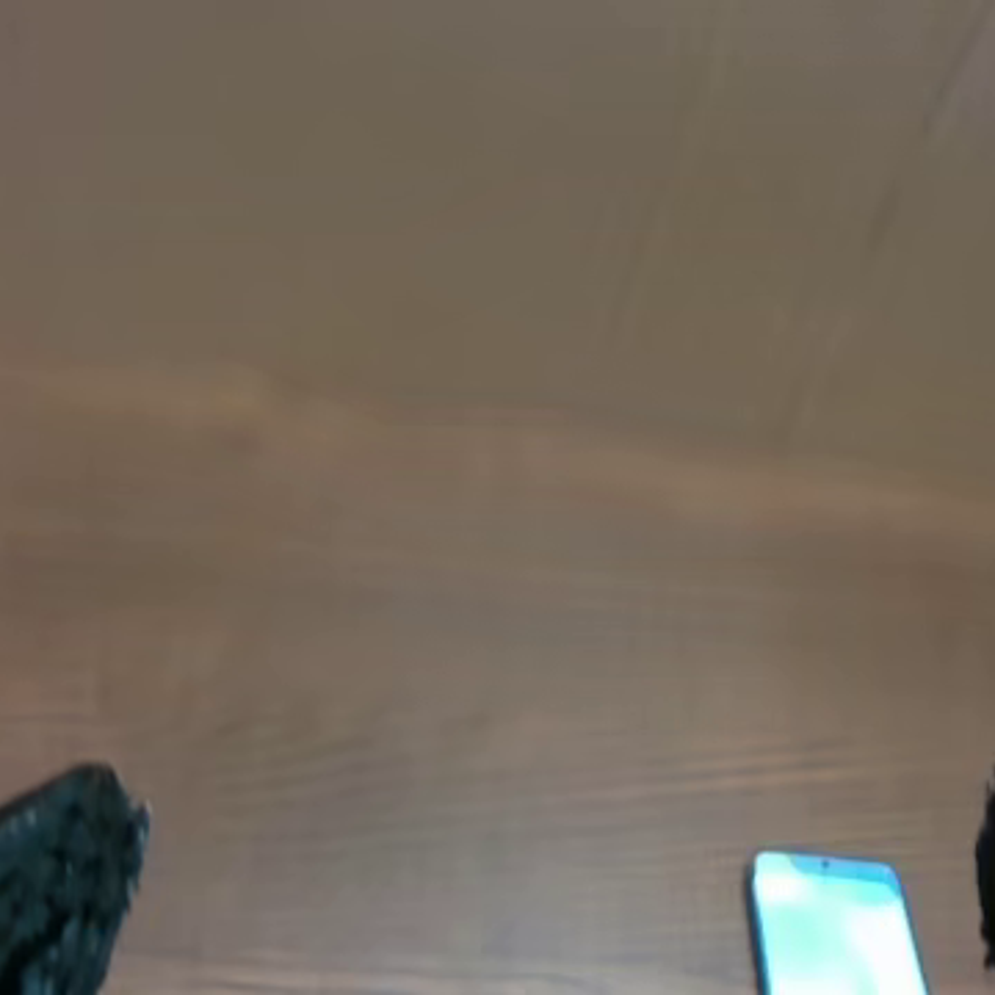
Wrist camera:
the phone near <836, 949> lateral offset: 5 in right
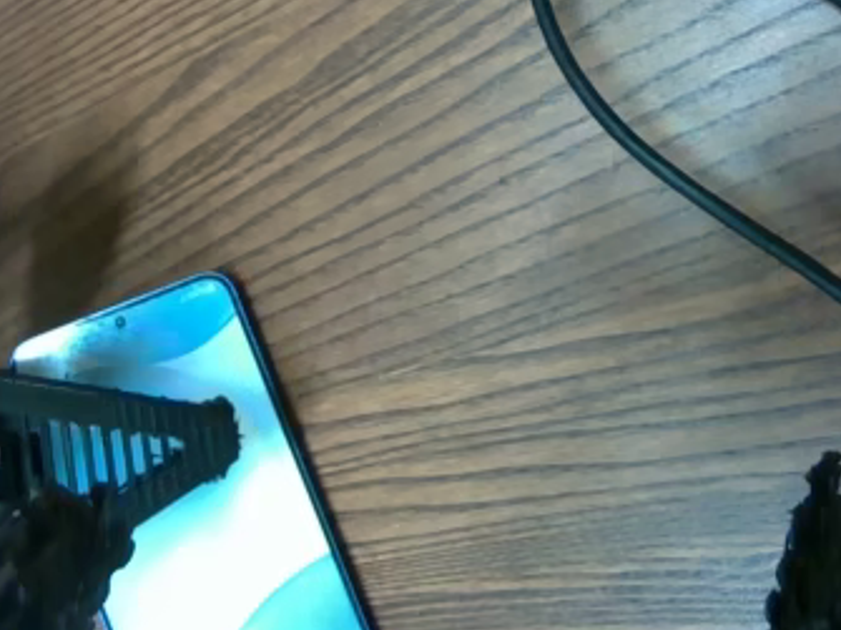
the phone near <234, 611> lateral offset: 3 in left
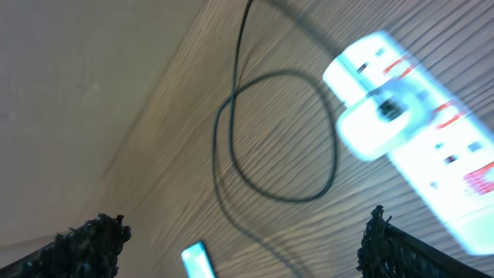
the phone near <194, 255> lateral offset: 4 in left
